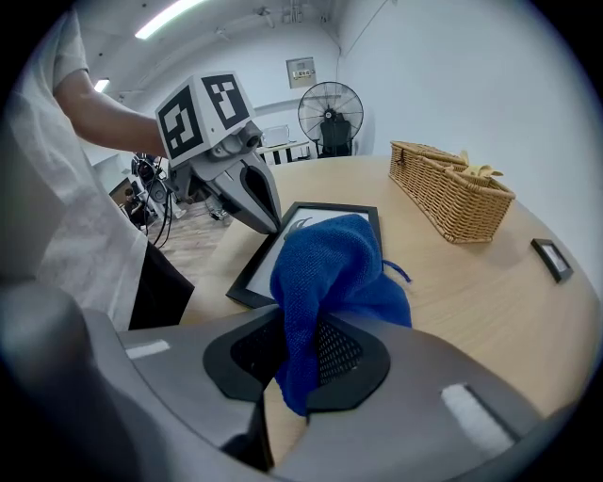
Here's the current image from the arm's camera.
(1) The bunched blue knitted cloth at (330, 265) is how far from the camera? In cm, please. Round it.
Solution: About 9 cm.
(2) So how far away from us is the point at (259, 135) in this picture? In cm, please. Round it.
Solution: About 14 cm.
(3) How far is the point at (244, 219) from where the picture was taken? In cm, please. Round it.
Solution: About 17 cm.
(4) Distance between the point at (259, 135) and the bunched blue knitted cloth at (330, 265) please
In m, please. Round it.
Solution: About 0.16 m.
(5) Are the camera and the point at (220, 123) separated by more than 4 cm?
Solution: Yes.
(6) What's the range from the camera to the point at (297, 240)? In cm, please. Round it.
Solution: About 10 cm.
